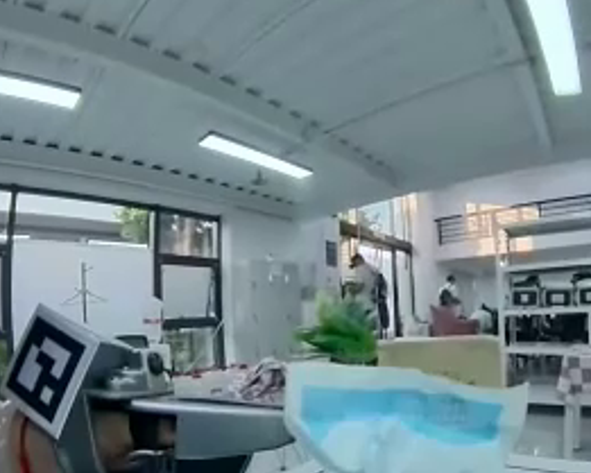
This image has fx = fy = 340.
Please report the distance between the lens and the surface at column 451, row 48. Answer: 2.23 m.
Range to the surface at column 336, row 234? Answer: 5.68 m.
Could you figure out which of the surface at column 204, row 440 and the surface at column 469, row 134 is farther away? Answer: The surface at column 469, row 134.
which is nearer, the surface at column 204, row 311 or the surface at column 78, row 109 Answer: The surface at column 78, row 109.
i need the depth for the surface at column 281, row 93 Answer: 2.94 m.
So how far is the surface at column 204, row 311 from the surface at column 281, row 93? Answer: 3.17 m.
